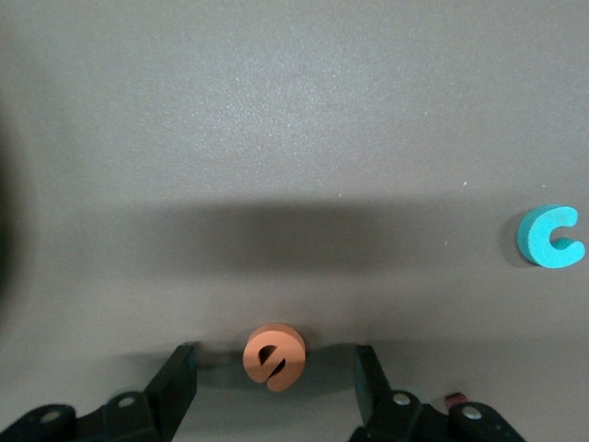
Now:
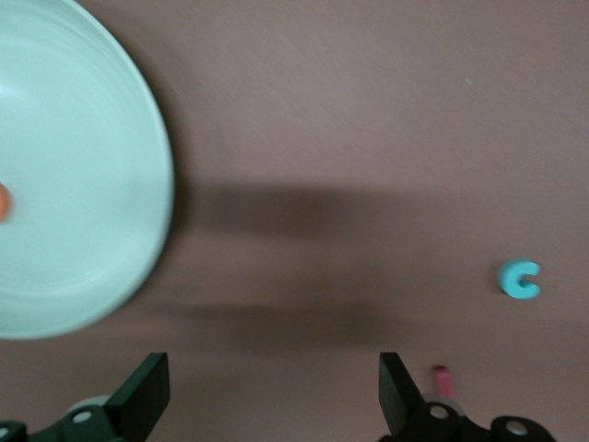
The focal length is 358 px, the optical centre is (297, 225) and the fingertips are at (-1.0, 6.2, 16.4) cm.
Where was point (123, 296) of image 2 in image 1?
out of view
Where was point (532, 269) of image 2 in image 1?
[567, 217]
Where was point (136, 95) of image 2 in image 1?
out of view
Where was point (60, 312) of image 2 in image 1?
out of view
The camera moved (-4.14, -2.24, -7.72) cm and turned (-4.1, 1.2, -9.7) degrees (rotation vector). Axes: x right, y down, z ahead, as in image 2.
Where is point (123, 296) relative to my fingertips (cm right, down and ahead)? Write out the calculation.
In image 1: out of view, so can't triangulate
Estimated depth ≈ 20.4 cm
Right of the camera = (x − centre x) × depth / focal length = (123 − 297) × 20.4 / 358 = -9.9 cm
Down from the camera = (y − centre y) × depth / focal length = (296 − 225) × 20.4 / 358 = 4.0 cm
From the fingertips = (right, down, depth) − fingertips = (-9.9, 4.0, 20.4) − (-1.0, 6.2, 16.4) = (-8.9, -2.2, 4.0) cm
Between the fingers? no
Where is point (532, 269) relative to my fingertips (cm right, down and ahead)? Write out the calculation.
In image 1: (567, 217)
Lens distortion: small
With the camera's turn undone = (567, 217) rotated by (4.1, -1.2, 9.7) degrees = (555, 236)
Parallax in y = 236 − 269 = -33 px
Pixels from centre = 236 − 225 = 11 px
Depth = (focal length × move down − pixels from centre × move ahead) / parallax = (358 × (-2.24) − 11 × (-7.72)) / (-33) = (-801.92 − (-84.92)) / (-33) = -717 / (-33) = 21.7 cm
Right of the camera ≈ 14.4 cm
Down from the camera ≈ 2.7 cm
From the fingertips = (right, down, depth) − fingertips = (14.4, 2.7, 21.7) − (-1.0, 6.2, 16.4) = (15.4, -3.5, 5.3) cm
Between the fingers? no
